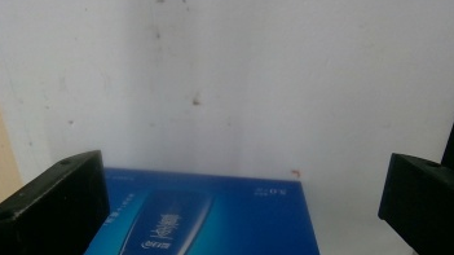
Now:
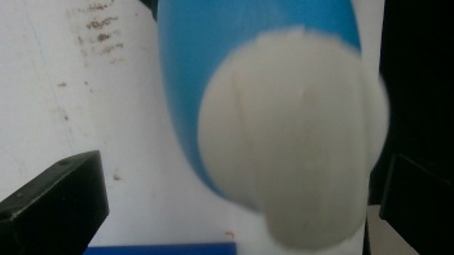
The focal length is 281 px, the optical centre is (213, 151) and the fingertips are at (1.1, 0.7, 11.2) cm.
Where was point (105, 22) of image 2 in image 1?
out of view
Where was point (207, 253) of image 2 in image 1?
[275, 185]
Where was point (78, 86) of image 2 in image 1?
[176, 3]
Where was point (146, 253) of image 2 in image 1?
[214, 180]
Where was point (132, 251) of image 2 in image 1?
[200, 178]
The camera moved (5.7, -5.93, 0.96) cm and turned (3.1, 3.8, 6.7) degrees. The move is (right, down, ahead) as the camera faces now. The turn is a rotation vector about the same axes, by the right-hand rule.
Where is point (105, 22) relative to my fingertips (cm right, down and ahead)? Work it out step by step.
Match in image 1: out of view, so can't triangulate
Depth ≈ 23.9 cm
Right of the camera = (x - centre x) * depth / focal length = (105 - 213) * 23.9 / 281 = -9.2 cm
Down from the camera = (y - centre y) * depth / focal length = (22 - 151) * 23.9 / 281 = -11.0 cm
Offset = (right, down, depth) - fingertips = (-9.2, -11.0, 23.9) - (1.1, 0.7, 11.2) = (-10.3, -11.7, 12.7) cm
Would closing now pinch that exact spot? no
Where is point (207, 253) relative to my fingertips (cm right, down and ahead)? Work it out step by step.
Match in image 1: (275, 185)
Lens distortion: small
Without the rotation = (275, 185) rotated by (-3.1, -3.8, -6.7) degrees = (261, 194)
Shift in y = 194 - 253 = -59 px
Pixels from centre = 194 - 151 = 43 px
Depth = (focal length * move down - pixels from centre * move ahead) / shift = (281 * (-5.93) - 43 * 0.96) / (-59) = (-1666.33 - 41.28) / (-59) = -1707.61 / (-59) = 28.9 cm
Right of the camera = (x - centre x) * depth / focal length = (207 - 213) * 28.9 / 281 = -0.6 cm
Down from the camera = (y - centre y) * depth / focal length = (253 - 151) * 28.9 / 281 = 10.5 cm
Offset = (right, down, depth) - fingertips = (-0.6, 10.5, 28.9) - (1.1, 0.7, 11.2) = (-1.7, 9.8, 17.7) cm
Would closing now pinch that exact spot? no
